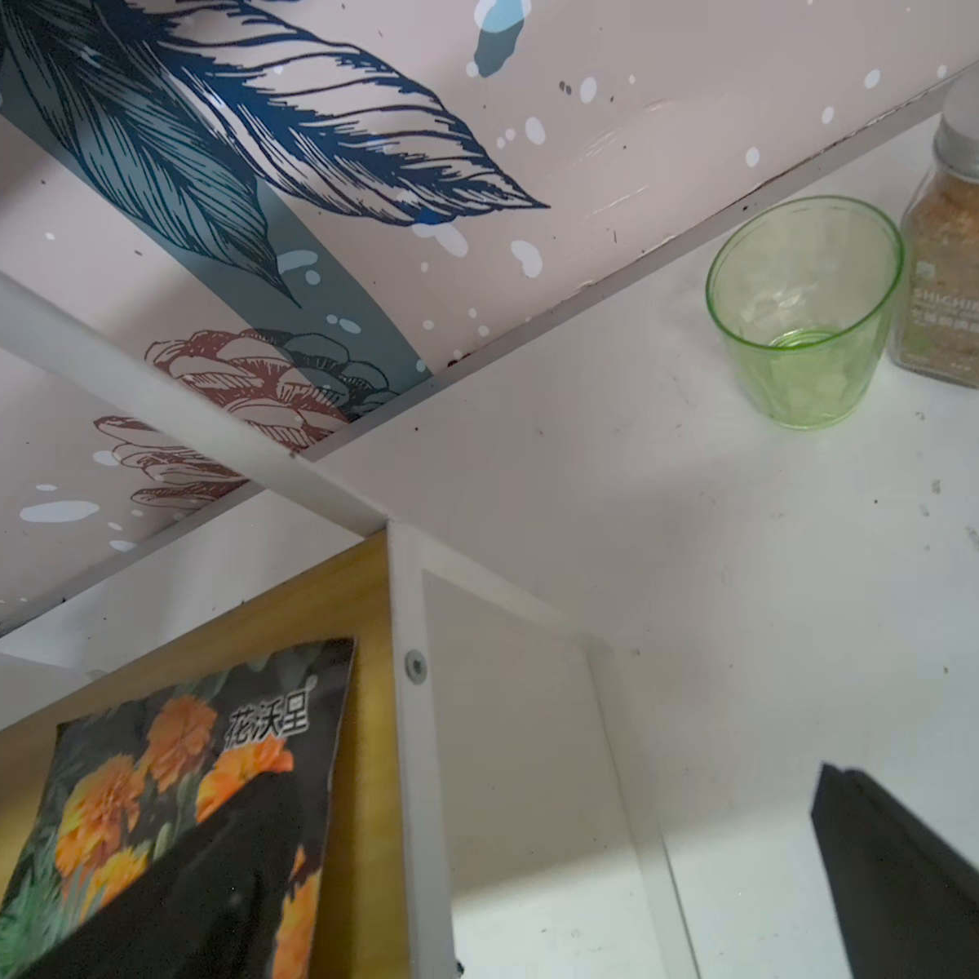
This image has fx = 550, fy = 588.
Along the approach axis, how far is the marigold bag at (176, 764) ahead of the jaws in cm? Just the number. 2.7
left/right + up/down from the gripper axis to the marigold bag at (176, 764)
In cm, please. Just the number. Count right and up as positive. -9.1, -2.7
